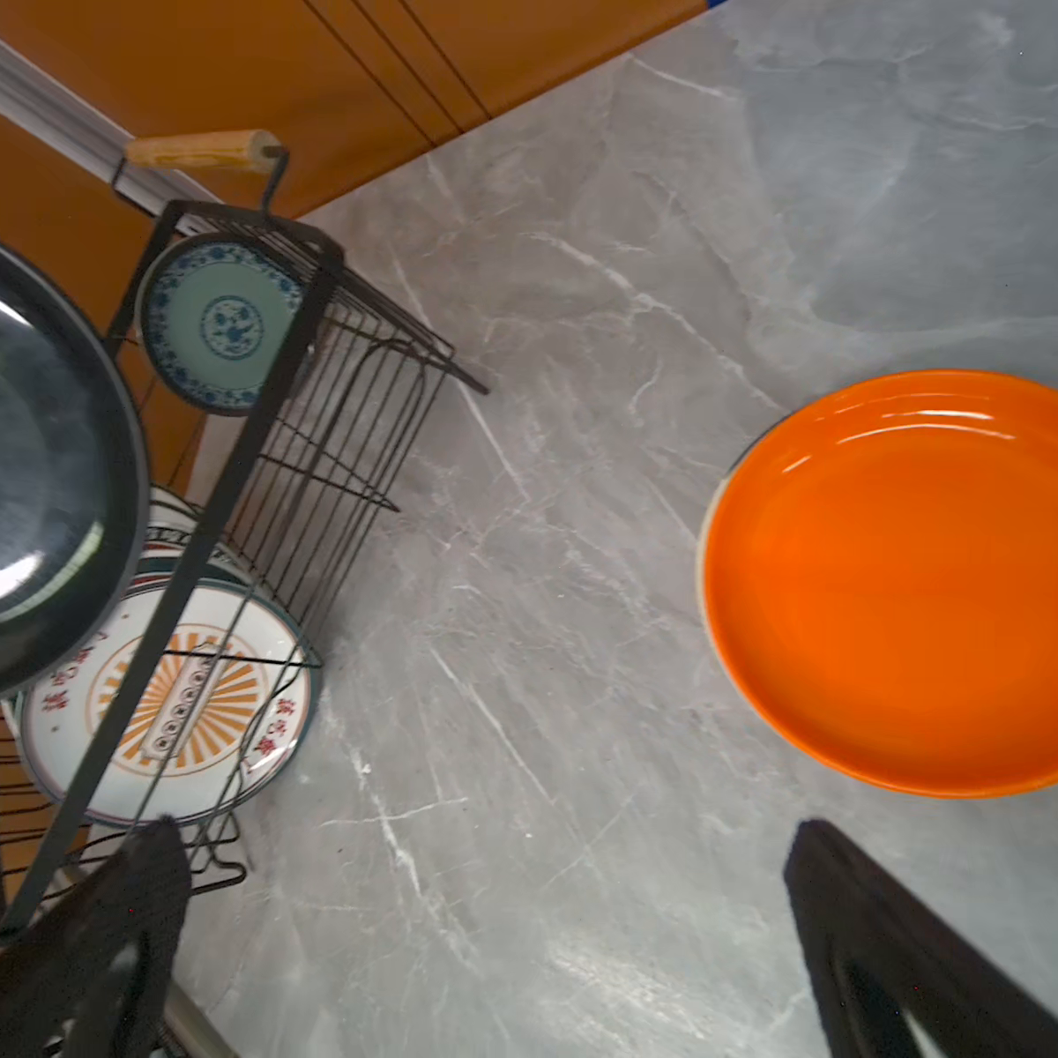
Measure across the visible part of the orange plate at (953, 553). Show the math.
Physical span ≈ 15.0 cm
Edge pixels: (951, 371), (951, 796)
Span in pixels = 796 - 371 = 425 px
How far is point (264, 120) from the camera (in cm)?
60.8
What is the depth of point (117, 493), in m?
0.198
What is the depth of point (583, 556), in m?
0.347
